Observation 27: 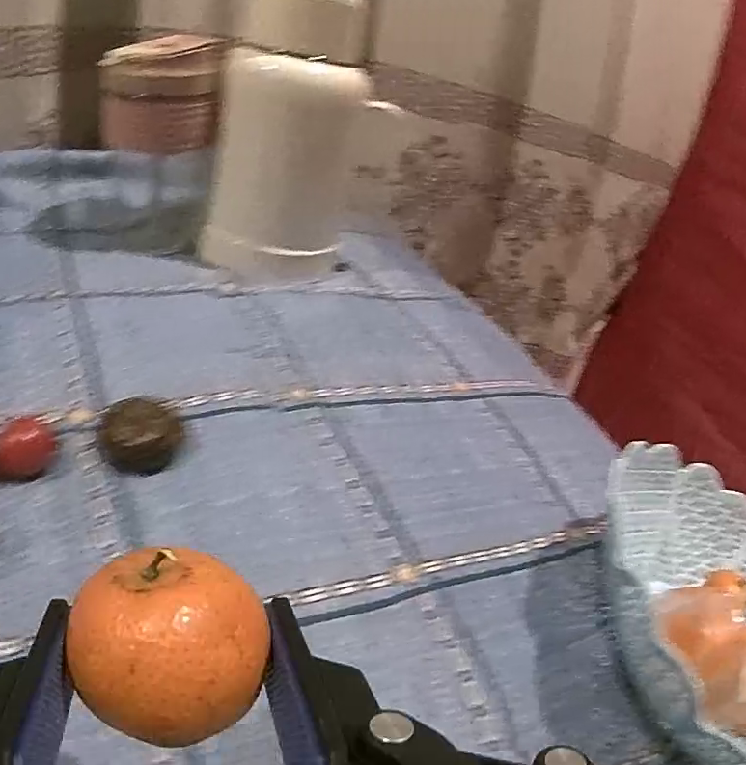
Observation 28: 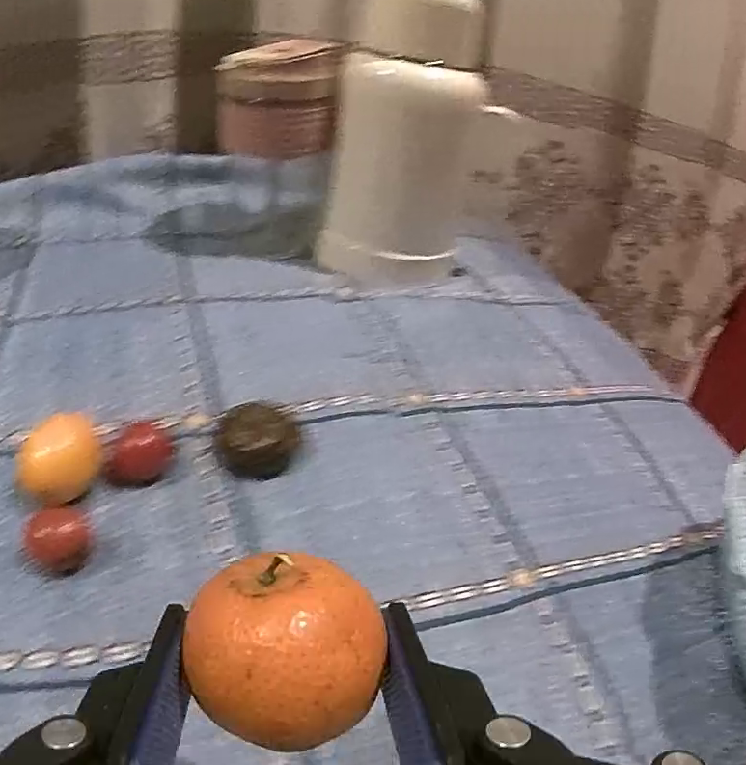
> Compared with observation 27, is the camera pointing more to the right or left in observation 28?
left
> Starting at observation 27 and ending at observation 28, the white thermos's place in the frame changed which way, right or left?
right
